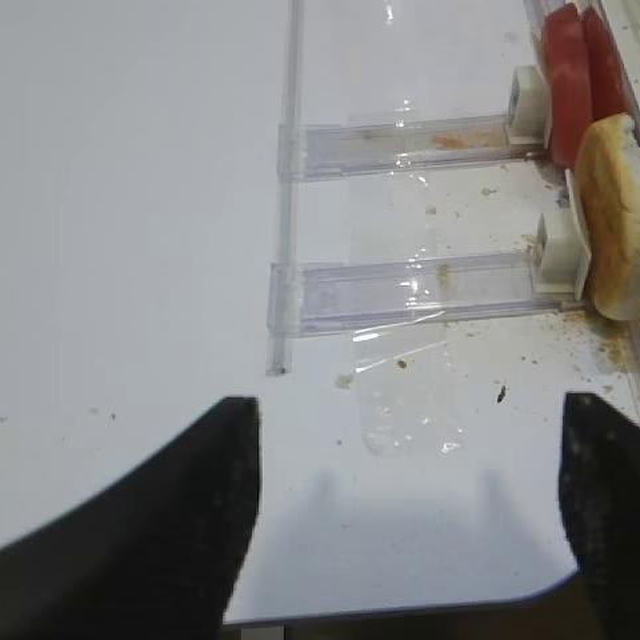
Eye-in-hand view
Query: how much left or right till im lined up with the tomato slice at 566,52
a) 8.0 centimetres to the right
b) 8.0 centimetres to the left
Result: a
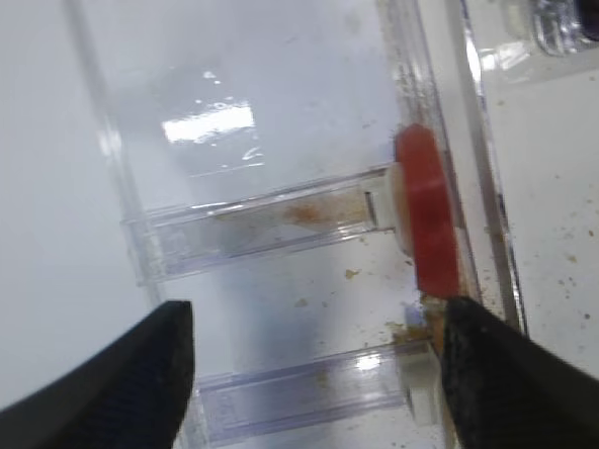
Query: how much left or right till im lined up with the tomato slice at 416,149
a) 4.3 centimetres to the left
b) 4.3 centimetres to the right
Result: b
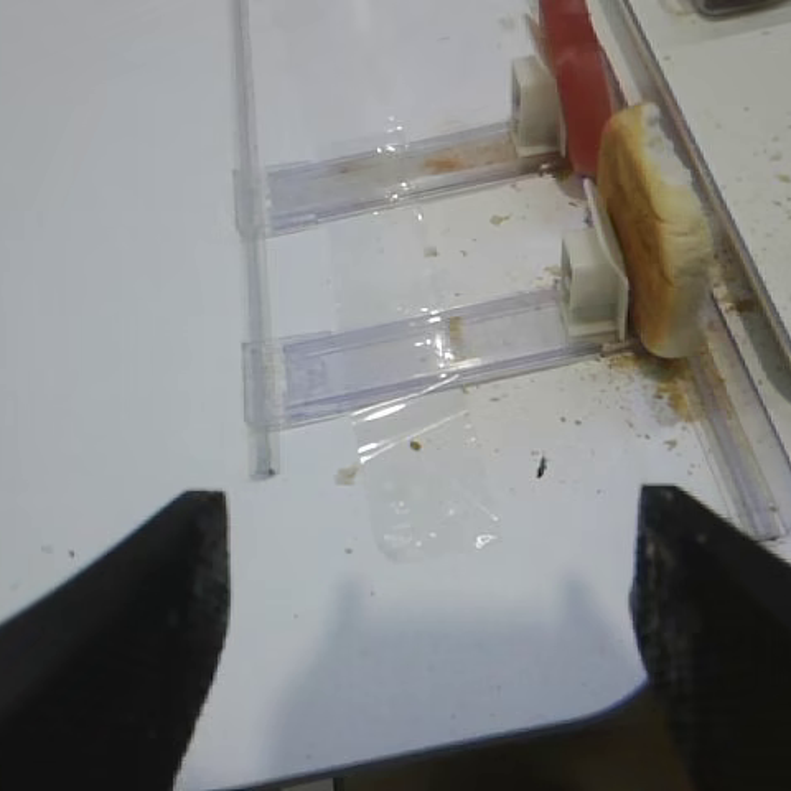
Query: how much left or right till im lined up with the tomato slice at 590,98
a) 6.6 centimetres to the right
b) 6.6 centimetres to the left
Result: a
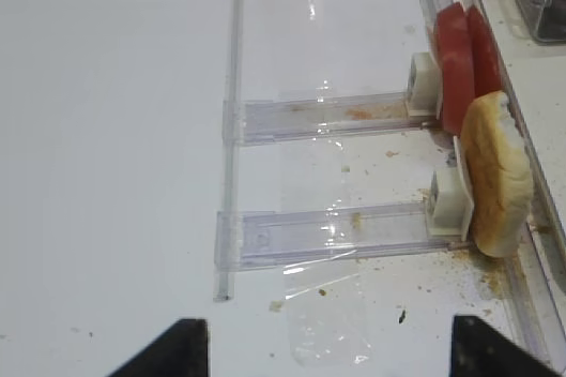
Query: how much left or right till im lined up with the tomato slice at 454,43
a) 8.0 centimetres to the right
b) 8.0 centimetres to the left
Result: a
